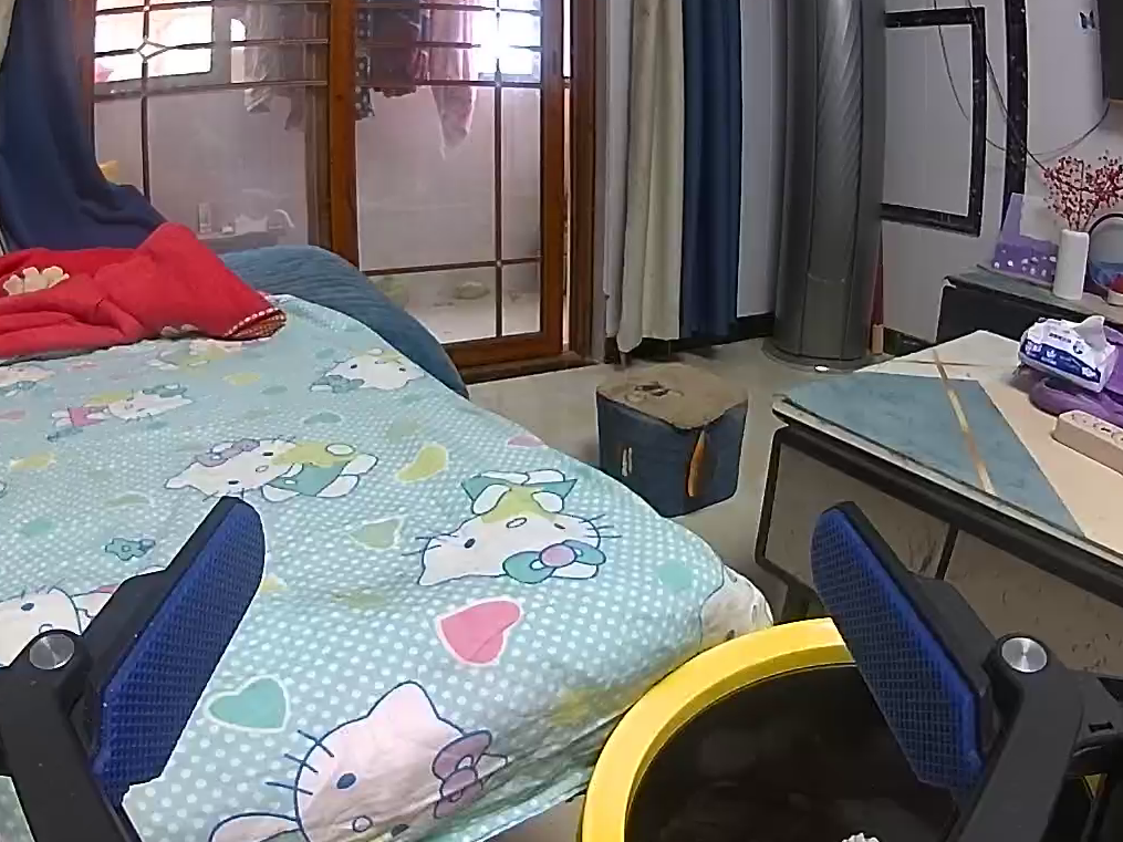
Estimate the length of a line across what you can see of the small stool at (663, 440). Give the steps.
Actual size ≈ 31.8 cm
Opposite edges: (598, 440), (742, 440)
Apparent size = 742 − 598 = 144 px
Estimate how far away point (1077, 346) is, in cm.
78.5
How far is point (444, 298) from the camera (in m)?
2.28
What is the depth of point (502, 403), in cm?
205.0
